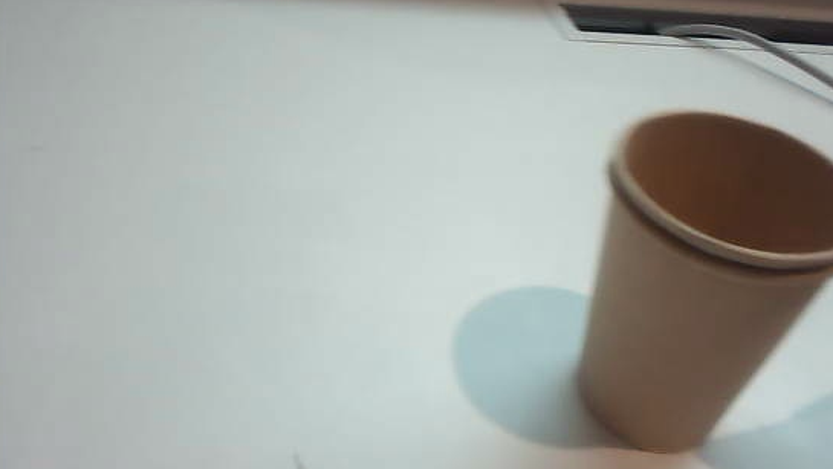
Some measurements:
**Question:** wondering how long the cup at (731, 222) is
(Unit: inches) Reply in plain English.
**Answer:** Taking its longest dimension, the cup at (731, 222) measures about 4.3 inches.

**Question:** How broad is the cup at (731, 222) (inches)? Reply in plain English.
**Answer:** From the image, the width of the cup at (731, 222) is estimated at 2.4 inches.

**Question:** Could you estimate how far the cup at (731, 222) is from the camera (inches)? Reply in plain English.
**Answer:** The cup at (731, 222) appears at a camera distance of 9.5 inches.

